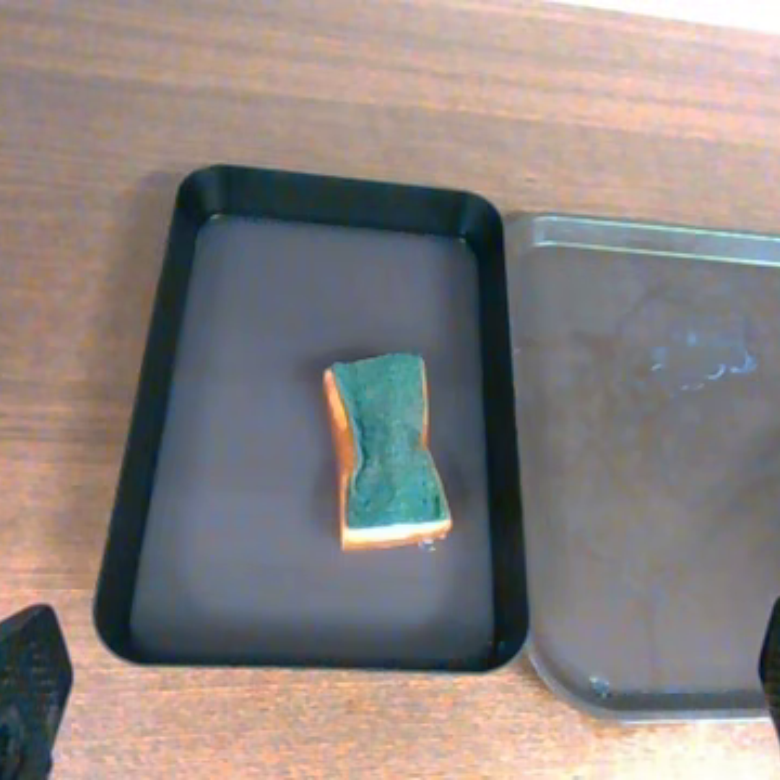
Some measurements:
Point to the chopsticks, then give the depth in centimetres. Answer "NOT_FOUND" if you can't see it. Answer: NOT_FOUND
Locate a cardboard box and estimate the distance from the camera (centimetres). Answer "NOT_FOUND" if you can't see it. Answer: NOT_FOUND
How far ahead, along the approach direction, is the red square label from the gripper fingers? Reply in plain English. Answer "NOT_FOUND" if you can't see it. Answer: NOT_FOUND
